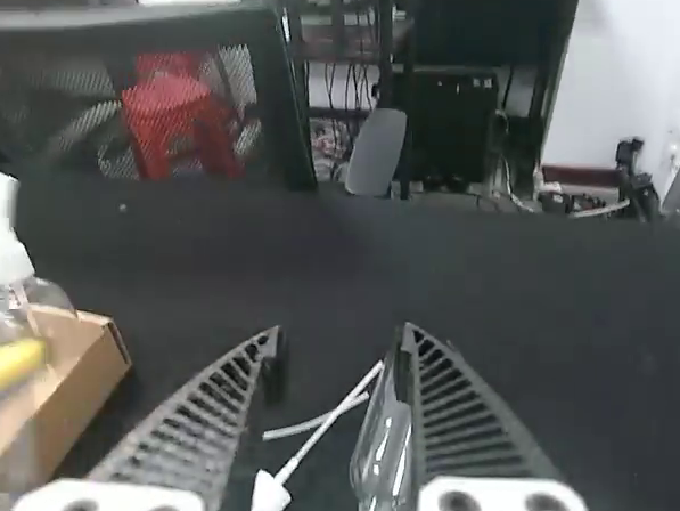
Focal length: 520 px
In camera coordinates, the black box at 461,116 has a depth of 153 cm.
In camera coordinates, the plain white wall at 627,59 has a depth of 139 cm.
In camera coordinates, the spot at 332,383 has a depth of 37 cm.
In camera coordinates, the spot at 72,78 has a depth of 49 cm.
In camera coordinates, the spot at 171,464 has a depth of 9 cm.
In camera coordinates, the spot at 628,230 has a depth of 46 cm.
